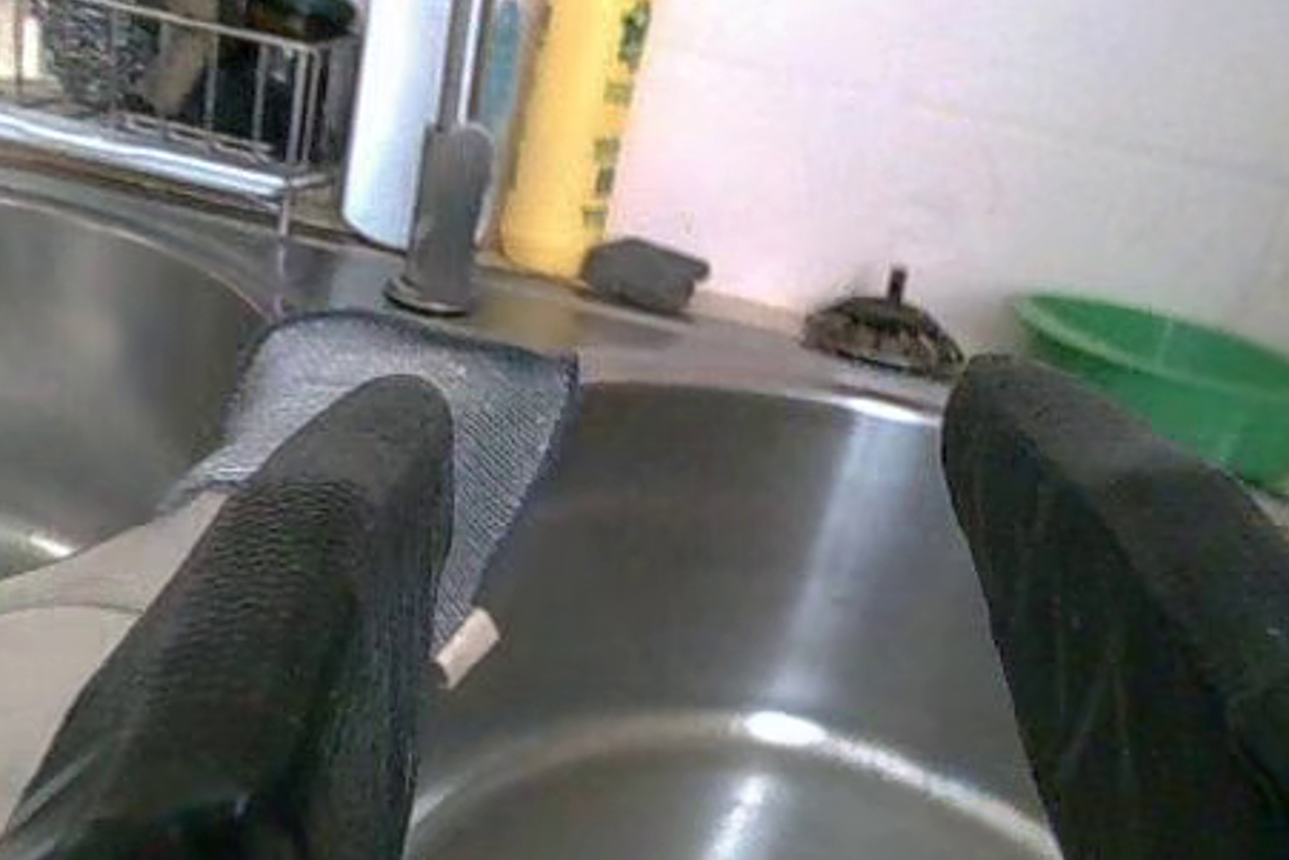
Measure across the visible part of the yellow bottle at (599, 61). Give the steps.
True size ≈ 4.6 cm
Endpoints: (541, 44), (636, 73)
Size in the image = √((636 − 541)² + (73 − 44)²) = 99 px
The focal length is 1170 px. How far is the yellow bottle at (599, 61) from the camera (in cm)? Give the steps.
Depth = focal length × true size ÷ size in the image = 1170 × 4.6 ÷ 99 = 54.4 cm
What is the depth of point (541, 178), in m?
0.521
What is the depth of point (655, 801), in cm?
45.4
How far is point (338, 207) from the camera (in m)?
0.531
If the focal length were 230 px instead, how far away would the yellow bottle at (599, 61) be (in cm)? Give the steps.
Depth = focal length × true size ÷ size in the image = 230 × 4.6 ÷ 99 = 10.7 cm
